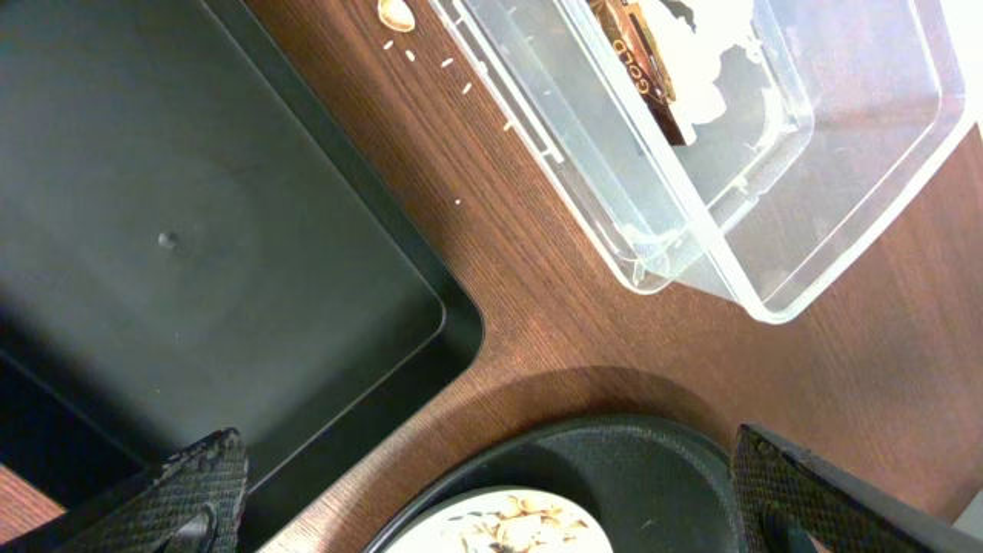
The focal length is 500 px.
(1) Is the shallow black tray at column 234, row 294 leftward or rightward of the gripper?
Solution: left
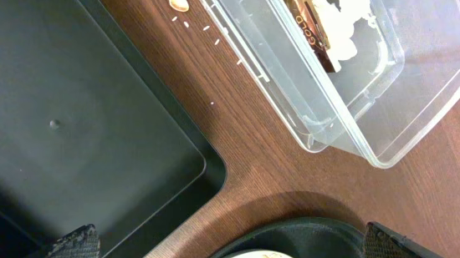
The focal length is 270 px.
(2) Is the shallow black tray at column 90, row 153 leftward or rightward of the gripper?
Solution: left
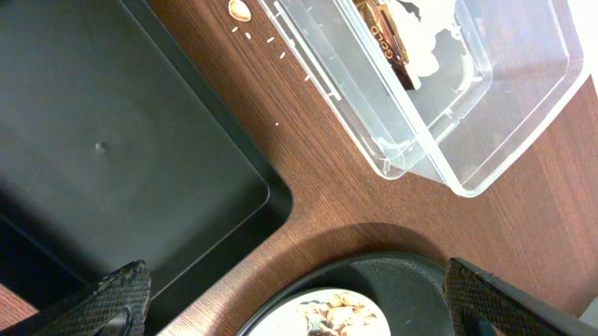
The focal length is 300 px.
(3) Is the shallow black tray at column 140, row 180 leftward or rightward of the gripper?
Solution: left
